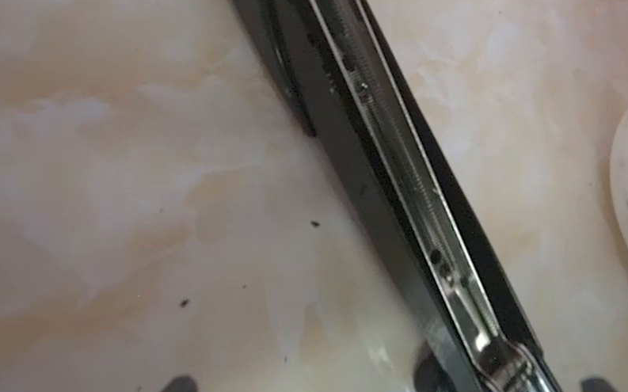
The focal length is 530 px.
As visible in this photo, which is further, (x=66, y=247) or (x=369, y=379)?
(x=369, y=379)

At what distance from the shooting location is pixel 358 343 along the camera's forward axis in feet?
0.52

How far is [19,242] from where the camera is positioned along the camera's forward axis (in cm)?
12.8

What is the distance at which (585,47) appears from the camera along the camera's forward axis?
0.21m

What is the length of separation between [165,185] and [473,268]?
0.08 metres

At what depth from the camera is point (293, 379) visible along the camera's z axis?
0.15m

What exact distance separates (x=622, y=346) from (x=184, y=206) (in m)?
0.17

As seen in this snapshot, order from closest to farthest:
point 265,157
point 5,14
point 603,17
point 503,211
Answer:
point 5,14, point 265,157, point 503,211, point 603,17

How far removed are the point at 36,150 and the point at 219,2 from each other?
0.06 metres

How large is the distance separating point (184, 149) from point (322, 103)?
37 mm

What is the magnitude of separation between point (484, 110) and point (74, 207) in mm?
130

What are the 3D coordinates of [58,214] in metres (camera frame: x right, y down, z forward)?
(-0.056, 0.002, 0.131)

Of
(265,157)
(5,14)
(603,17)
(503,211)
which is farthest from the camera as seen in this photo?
(603,17)

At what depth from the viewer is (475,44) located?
0.18m

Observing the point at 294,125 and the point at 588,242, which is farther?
the point at 588,242

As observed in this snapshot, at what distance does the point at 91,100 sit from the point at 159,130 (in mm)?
17

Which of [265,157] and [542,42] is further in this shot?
[542,42]

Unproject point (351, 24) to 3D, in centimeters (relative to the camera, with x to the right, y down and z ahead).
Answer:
(1.0, -4.1, 13.0)

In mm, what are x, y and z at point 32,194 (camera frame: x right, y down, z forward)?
(-61, -2, 129)

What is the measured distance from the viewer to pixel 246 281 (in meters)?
0.15

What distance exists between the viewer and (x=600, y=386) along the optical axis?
0.09 m

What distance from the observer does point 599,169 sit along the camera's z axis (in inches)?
8.15

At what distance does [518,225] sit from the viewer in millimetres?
187
